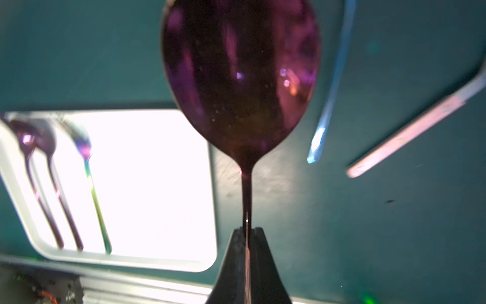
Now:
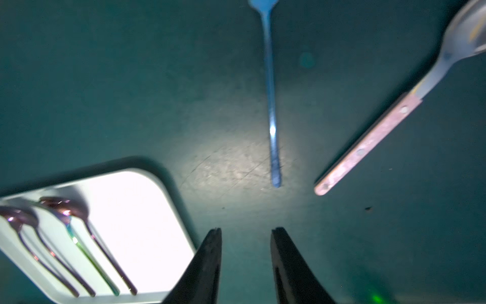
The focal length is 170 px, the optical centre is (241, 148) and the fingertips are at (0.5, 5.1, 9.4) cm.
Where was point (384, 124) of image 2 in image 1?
[427, 118]
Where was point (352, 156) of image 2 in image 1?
[391, 144]
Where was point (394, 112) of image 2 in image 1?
[438, 109]
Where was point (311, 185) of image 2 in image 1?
[345, 167]
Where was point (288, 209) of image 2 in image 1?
[315, 188]
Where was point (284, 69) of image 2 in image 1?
[349, 55]
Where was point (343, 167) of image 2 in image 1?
[380, 152]
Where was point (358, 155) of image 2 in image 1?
[396, 144]
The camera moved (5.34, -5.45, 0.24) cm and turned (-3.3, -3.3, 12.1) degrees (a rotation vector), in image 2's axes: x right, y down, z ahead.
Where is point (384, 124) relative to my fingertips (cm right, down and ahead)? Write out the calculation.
In image 1: (427, 118)
Lens distortion: small
Corrected for the turn = (427, 118) rotated by (3.3, 3.3, -12.1) degrees = (441, 62)
Shift in y = 62 - 124 = -62 px
Pixels from centre = 62 - 148 = -86 px
Depth = (focal length × move down - pixels from centre × move ahead) / shift = (170 × (-5.45) - (-86) × 0.24) / (-62) = (-926.5 - (-20.64)) / (-62) = -905.86 / (-62) = 14.6 cm
Right of the camera ≈ 12.3 cm
Down from the camera ≈ -1.9 cm
From the fingertips = (right, down, depth) - fingertips = (12.3, -1.9, 14.6) - (0.5, 5.1, 9.4) = (11.8, -7.0, 5.2) cm
If I closed now, would that point be between the fingertips? no
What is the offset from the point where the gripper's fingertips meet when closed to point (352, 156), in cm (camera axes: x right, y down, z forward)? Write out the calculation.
In image 1: (391, 144)
Lens distortion: small
Corrected for the turn = (391, 144) rotated by (3.3, 3.3, -12.1) degrees = (405, 99)
Shift in y = 99 - 156 = -57 px
Pixels from centre = 99 - 148 = -49 px
Depth = (focal length × move down - pixels from centre × move ahead) / shift = (170 × (-5.45) - (-49) × 0.24) / (-57) = (-926.5 - (-11.76)) / (-57) = -914.74 / (-57) = 16.0 cm
Right of the camera = (x - centre x) × depth / focal length = (352 - 241) × 16.0 / 170 = 10.4 cm
Down from the camera = (y - centre y) × depth / focal length = (156 - 148) × 16.0 / 170 = 0.8 cm
From the fingertips = (right, down, depth) - fingertips = (10.4, 0.8, 16.0) - (0.5, 5.1, 9.4) = (9.9, -4.3, 6.6) cm
If I closed now, would that point be between the fingertips? no
